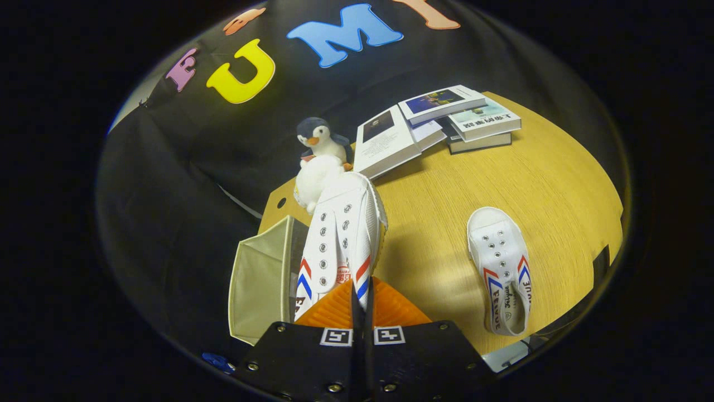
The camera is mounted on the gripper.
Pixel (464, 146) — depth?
359 millimetres
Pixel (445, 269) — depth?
269 millimetres
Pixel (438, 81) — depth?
520 millimetres
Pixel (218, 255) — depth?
725 millimetres
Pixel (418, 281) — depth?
282 millimetres
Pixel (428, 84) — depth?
543 millimetres
